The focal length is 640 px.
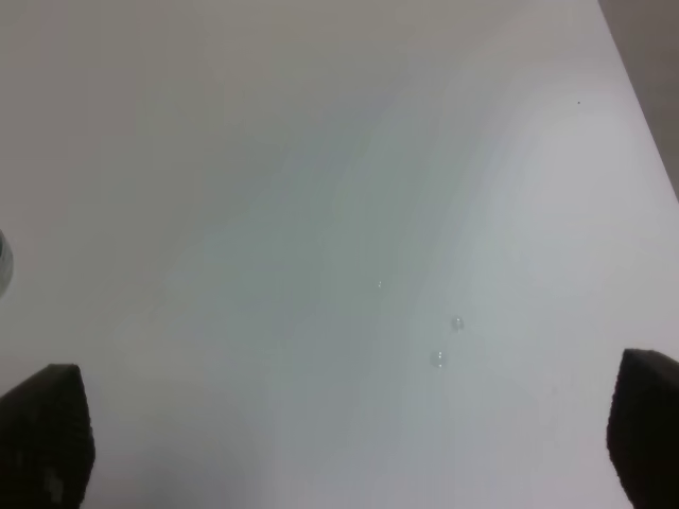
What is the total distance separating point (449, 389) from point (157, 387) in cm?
15.3

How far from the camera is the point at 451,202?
1.391ft

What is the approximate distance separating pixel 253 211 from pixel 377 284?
9.4 cm

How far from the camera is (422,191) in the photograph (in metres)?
0.429

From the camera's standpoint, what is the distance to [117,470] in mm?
312

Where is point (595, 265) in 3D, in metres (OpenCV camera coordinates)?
(0.155, 0.006, 0.398)

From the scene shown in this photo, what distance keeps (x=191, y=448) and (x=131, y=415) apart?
0.037 meters

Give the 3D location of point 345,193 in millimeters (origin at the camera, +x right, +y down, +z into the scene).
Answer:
(2, -41, 424)

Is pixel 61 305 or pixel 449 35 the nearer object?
pixel 61 305

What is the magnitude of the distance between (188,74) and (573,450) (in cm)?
36.2

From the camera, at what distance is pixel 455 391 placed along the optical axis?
34.4cm

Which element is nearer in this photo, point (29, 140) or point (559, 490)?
point (559, 490)

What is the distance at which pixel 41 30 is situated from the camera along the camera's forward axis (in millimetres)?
505

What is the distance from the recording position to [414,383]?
0.346 metres

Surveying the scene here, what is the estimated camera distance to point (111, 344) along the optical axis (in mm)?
353

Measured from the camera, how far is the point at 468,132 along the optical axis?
0.464 metres

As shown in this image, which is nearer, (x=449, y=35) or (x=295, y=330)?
(x=295, y=330)

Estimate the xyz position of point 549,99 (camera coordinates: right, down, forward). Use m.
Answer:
(0.156, -0.118, 0.489)

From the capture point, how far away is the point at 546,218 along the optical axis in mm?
419

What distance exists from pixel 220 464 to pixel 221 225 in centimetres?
15.1

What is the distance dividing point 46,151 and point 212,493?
0.845ft
